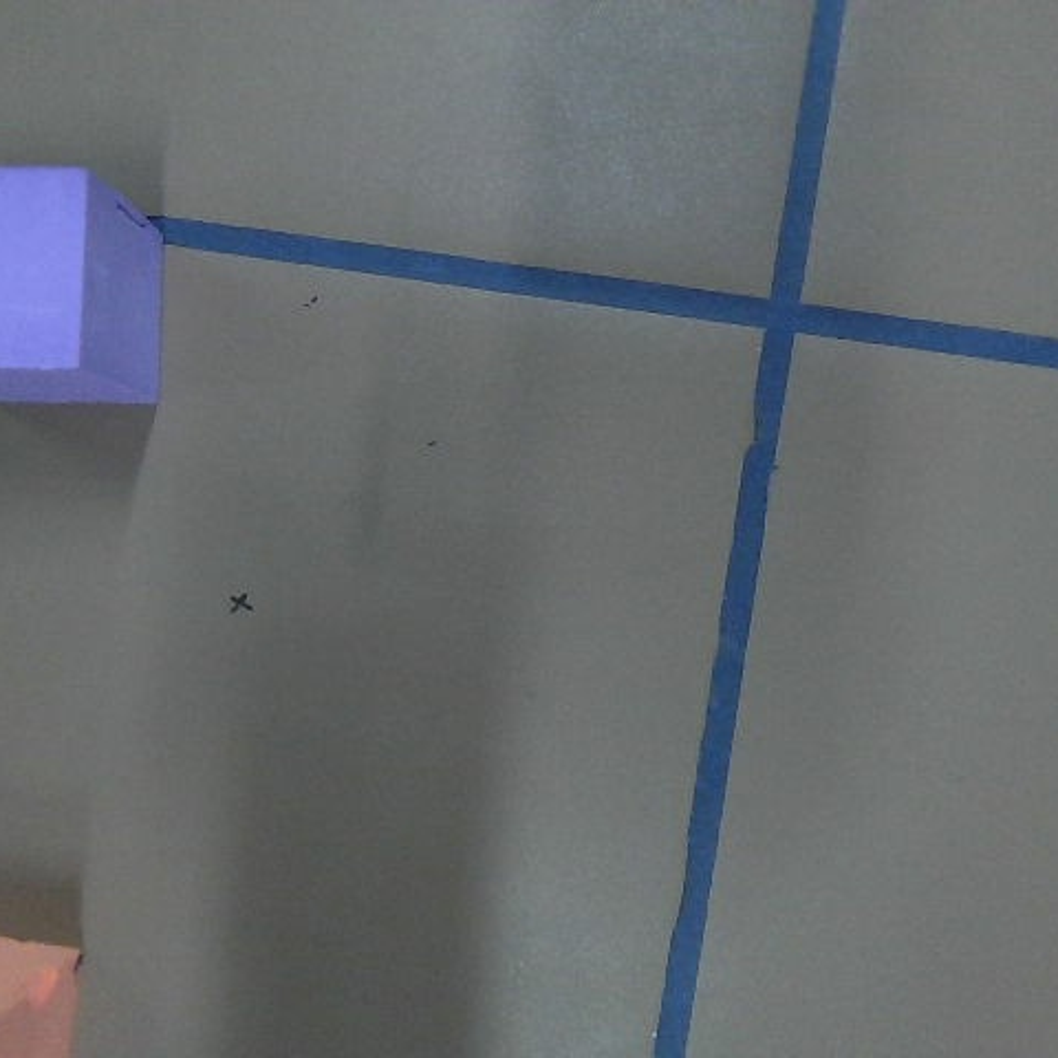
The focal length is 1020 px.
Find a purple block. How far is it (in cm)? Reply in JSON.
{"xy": [23, 270], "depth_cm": 29.4}
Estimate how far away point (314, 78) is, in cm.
35.2
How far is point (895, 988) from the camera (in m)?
0.328
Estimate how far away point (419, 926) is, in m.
0.337
